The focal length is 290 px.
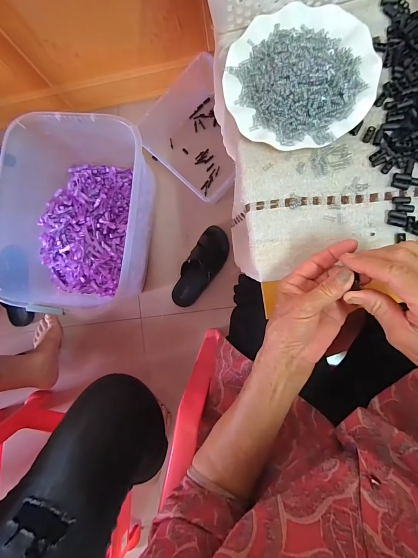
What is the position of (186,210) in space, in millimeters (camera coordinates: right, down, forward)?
(-73, -218, 918)

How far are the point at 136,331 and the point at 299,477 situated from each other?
67.5 centimetres

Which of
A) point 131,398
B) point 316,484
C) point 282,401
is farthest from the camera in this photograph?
point 131,398

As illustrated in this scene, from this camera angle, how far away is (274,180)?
382 millimetres

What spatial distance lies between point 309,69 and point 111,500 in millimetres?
622

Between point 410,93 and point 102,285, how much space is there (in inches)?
31.08

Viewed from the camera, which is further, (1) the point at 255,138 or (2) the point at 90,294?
(2) the point at 90,294

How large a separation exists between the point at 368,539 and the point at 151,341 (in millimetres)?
706

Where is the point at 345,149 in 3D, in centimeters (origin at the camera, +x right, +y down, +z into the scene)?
(17.2, -16.5, 37.3)

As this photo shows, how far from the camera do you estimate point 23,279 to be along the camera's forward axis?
0.902 metres

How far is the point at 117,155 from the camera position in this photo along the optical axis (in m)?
0.908

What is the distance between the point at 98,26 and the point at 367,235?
0.749m

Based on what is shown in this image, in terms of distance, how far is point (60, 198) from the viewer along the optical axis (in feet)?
2.810

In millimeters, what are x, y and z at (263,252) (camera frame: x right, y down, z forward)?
(69, -35, 382)

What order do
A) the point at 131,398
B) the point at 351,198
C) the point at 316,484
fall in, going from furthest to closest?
the point at 131,398
the point at 351,198
the point at 316,484

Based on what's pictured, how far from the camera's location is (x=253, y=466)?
34.9cm

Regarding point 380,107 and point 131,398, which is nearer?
point 380,107

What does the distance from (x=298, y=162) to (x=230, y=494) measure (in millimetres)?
408

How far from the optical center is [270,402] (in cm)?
33.7

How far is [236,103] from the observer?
372mm

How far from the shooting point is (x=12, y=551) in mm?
367

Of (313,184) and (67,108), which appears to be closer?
(313,184)

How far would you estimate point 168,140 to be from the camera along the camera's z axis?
90.6 cm
